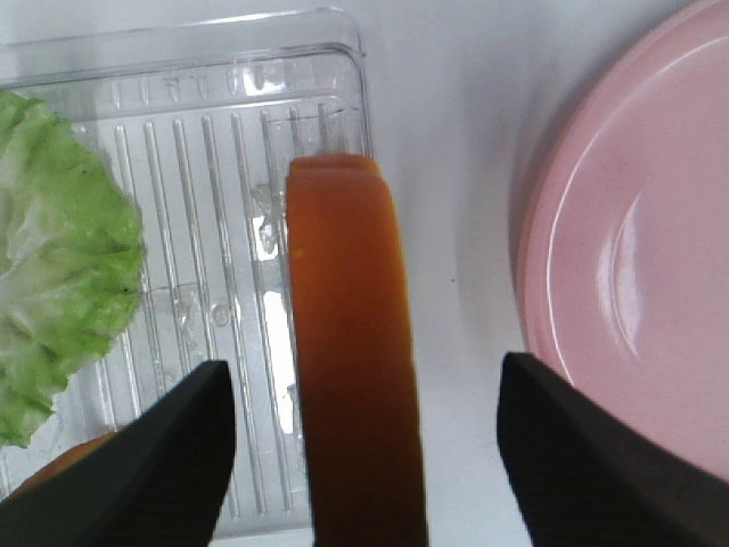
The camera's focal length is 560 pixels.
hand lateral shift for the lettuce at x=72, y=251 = Left: 0.103 meters
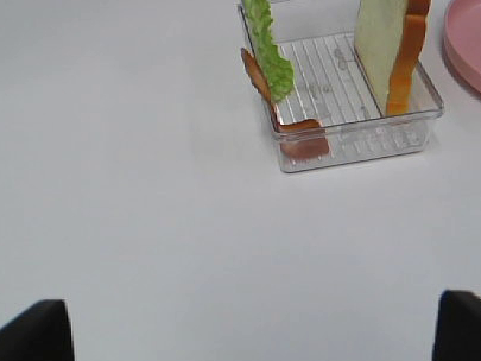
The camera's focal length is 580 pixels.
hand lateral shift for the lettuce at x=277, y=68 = Right: 0.030 meters
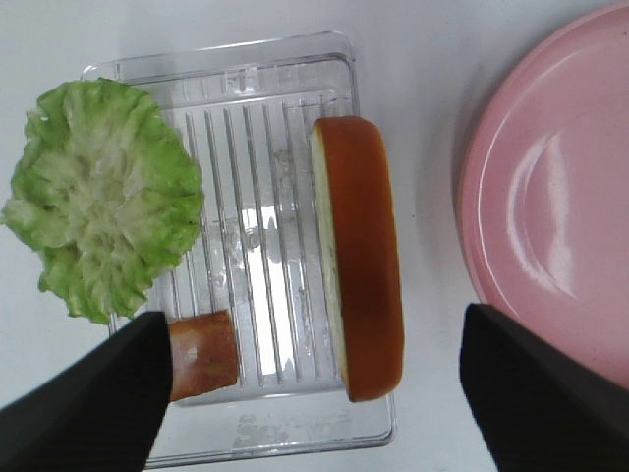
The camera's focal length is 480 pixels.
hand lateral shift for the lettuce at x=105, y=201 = Left: 0.097 meters
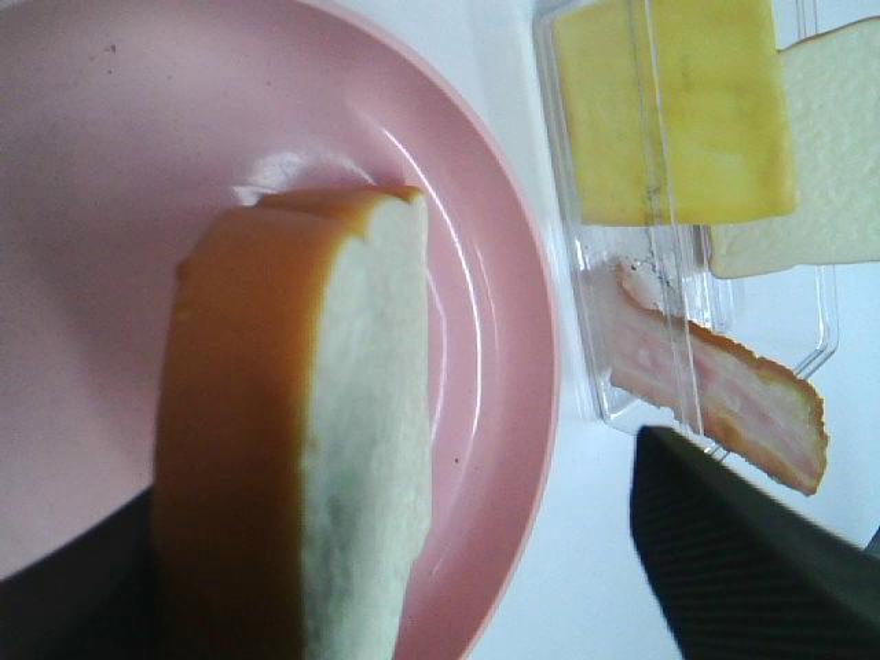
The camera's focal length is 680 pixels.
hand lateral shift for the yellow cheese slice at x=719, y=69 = Right: 0.089 meters
